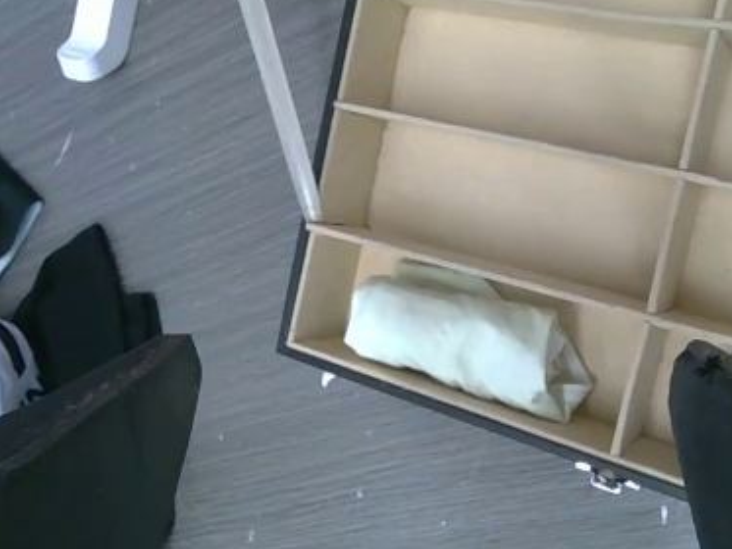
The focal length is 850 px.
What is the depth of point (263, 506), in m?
0.476
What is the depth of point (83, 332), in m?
0.519
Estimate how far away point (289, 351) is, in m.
0.409
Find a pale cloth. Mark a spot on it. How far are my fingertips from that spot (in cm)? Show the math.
Where the fingertips would meet: at (425, 350), depth: about 14.9 cm
Pale cloth: at (432, 324), depth: about 37.2 cm
Ahead = object depth - fingertip depth = 37.2 - 14.9 = 22.3 cm
Right of the fingertips: about -0.1 cm
Down from the fingertips: about 1.6 cm
Distance = sqrt(ahead^2 + right^2 + down^2) = sqrt(22.3^2 + (-0.1)^2 + 1.6^2) = 22.4 cm
